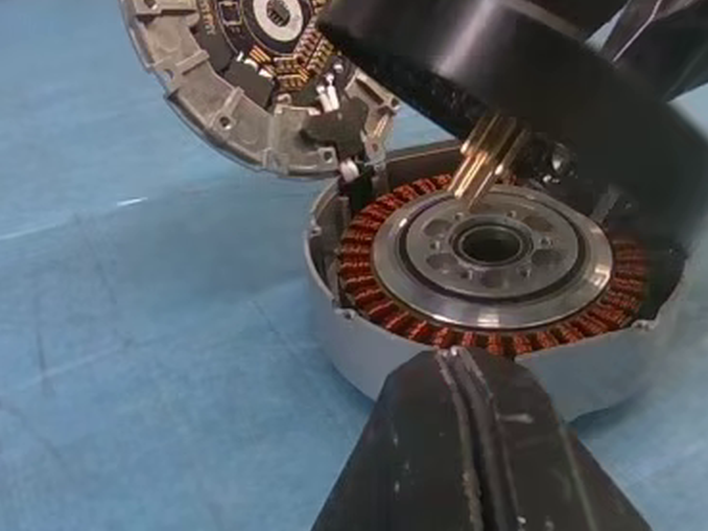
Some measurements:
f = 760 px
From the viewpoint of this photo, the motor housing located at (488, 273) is 18.4 centimetres away.
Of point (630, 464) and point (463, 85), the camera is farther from point (630, 464).
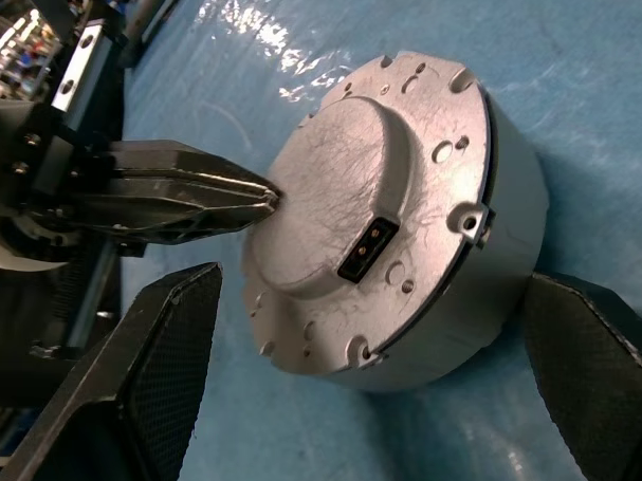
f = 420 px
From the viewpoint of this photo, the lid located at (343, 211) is 10.0 centimetres away.
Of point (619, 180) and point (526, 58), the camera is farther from point (526, 58).
